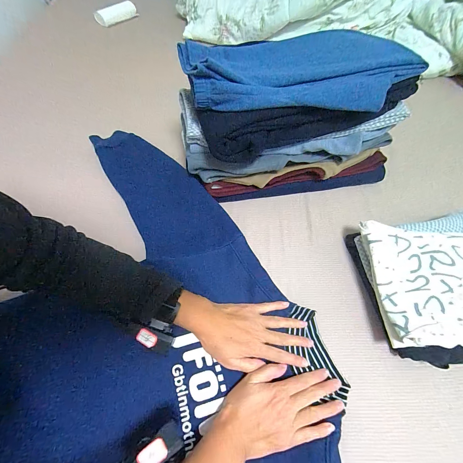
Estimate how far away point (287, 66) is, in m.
0.380
